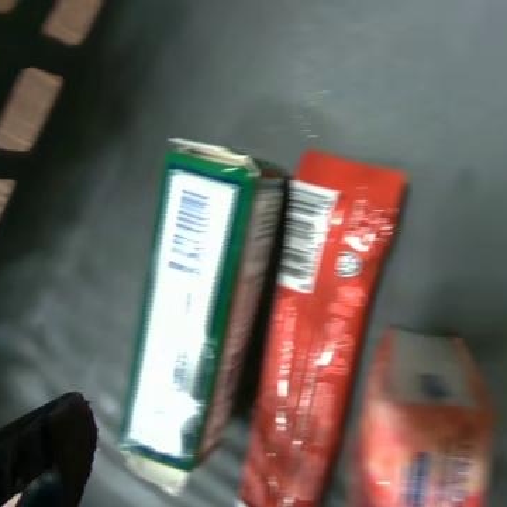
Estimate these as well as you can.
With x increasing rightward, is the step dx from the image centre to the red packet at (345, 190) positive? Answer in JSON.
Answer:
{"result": "yes"}
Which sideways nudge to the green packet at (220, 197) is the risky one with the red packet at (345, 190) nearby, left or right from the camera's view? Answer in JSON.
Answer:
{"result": "right"}
